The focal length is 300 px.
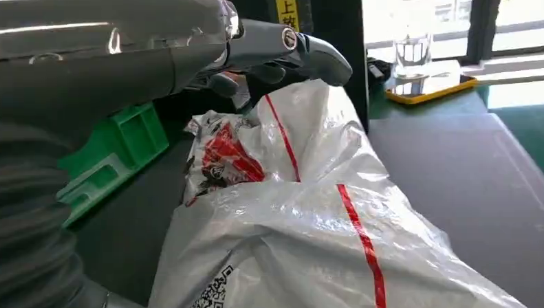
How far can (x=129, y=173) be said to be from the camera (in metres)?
0.404

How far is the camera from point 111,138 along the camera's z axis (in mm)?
384

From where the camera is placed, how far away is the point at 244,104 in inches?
21.90

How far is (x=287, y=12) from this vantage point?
27.9 centimetres

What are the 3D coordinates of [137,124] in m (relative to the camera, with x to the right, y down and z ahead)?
(-0.191, -0.041, 0.419)

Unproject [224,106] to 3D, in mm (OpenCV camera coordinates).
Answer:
(-88, -87, 548)

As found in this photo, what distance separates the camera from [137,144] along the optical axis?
0.418 m

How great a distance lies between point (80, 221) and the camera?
1.115 ft

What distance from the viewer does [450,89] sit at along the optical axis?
1.602 ft

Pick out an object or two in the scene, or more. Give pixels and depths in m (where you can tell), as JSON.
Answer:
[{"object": "black post", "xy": [324, 23], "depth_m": 0.272}, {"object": "green crate", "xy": [111, 160], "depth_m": 0.384}, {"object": "clear bottle", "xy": [412, 46]}, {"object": "phone", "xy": [430, 88]}, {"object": "parcel", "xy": [309, 222]}]

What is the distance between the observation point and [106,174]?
380mm
